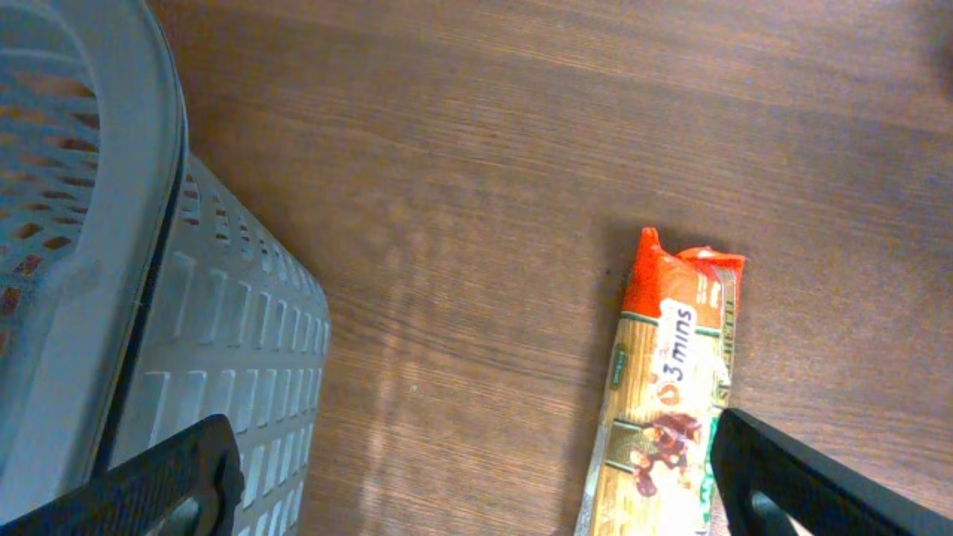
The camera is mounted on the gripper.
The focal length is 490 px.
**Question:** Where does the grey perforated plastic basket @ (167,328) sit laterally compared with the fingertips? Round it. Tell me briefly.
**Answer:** 10 centimetres left, roughly.

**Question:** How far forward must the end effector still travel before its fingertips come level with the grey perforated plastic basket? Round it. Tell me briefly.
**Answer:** Close to 6 centimetres.

